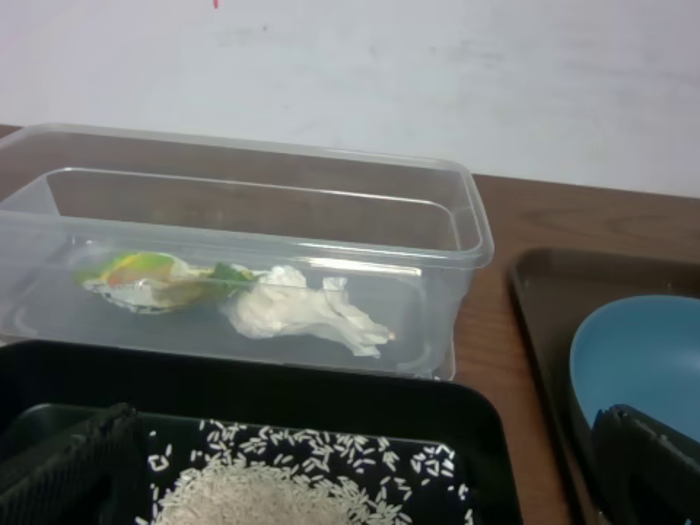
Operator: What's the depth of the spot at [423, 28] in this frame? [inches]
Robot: 20.2 in.
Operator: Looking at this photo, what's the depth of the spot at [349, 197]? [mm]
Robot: 373 mm.
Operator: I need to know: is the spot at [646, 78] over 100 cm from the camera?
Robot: No.
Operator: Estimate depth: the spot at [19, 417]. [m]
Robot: 0.260 m.
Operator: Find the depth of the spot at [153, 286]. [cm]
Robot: 27.9 cm.
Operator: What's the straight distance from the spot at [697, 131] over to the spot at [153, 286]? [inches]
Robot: 24.3 in.
